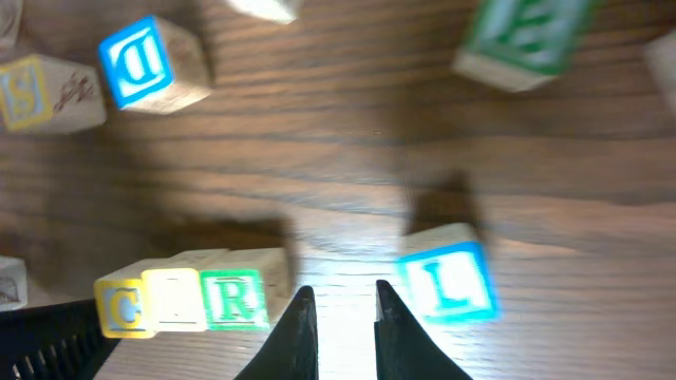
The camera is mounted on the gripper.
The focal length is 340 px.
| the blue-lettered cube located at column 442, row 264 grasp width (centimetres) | 2.9 |
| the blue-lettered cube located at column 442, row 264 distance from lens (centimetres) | 12.6 |
